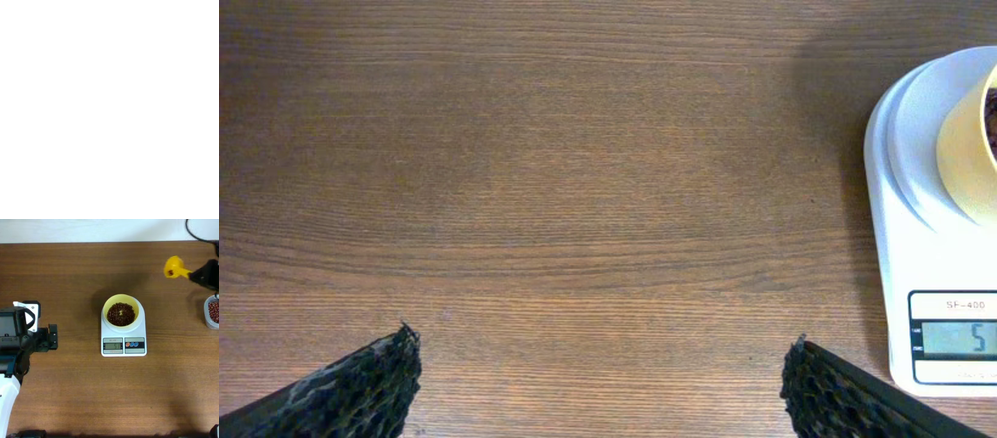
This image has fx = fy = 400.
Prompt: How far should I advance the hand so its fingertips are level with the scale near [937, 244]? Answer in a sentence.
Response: Ignoring sideways offset, the scale near [937, 244] is ahead of the fingertips along the gripper's axis by 14.1 centimetres.

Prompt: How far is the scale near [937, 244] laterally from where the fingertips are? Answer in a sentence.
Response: The left/right gap between the gripper fingers and the scale near [937, 244] measures 20.4 centimetres right.

